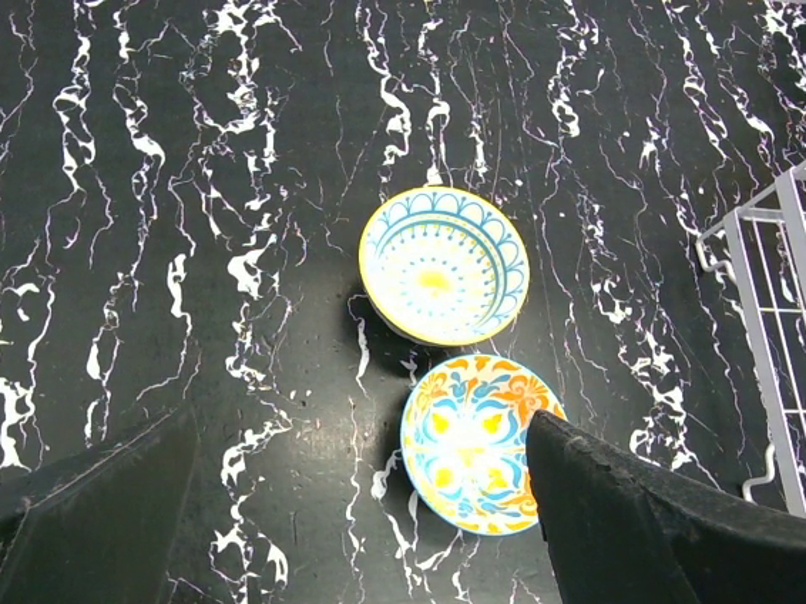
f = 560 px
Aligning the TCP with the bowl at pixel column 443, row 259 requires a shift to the right.
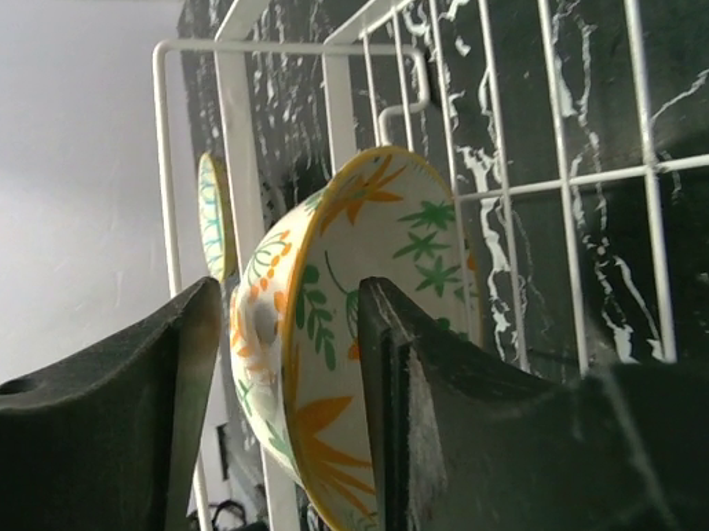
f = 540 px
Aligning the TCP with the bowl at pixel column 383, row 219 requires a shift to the right.
